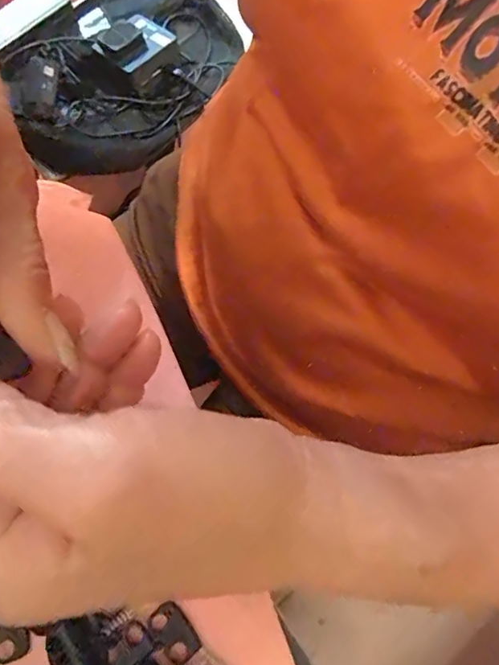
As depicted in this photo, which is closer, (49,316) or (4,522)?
(4,522)

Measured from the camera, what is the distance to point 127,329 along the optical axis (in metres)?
0.170

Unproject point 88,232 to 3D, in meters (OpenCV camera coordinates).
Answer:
(-0.072, -0.045, 0.223)

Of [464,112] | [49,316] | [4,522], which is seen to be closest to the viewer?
[4,522]

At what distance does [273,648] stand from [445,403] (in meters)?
0.121

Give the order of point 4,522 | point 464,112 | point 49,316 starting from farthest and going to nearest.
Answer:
point 464,112 → point 49,316 → point 4,522

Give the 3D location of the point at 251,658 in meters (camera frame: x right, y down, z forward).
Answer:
(0.000, 0.105, 0.173)

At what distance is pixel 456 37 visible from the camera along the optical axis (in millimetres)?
165

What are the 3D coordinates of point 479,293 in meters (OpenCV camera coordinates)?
(0.103, -0.019, 0.242)

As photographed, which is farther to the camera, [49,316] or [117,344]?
[117,344]

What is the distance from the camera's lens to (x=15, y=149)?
14.9cm

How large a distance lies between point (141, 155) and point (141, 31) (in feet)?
0.455

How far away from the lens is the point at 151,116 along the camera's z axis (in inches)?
22.61

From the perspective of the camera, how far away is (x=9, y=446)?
0.116m

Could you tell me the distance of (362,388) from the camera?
26.1 cm

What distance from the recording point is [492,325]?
236 millimetres

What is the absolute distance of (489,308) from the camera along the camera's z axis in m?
0.238

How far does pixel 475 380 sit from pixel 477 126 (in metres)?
0.108

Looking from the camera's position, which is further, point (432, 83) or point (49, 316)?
point (432, 83)

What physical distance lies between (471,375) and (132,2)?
2.060 feet

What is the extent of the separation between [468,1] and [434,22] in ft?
0.034

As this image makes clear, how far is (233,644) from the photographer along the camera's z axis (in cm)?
17.5
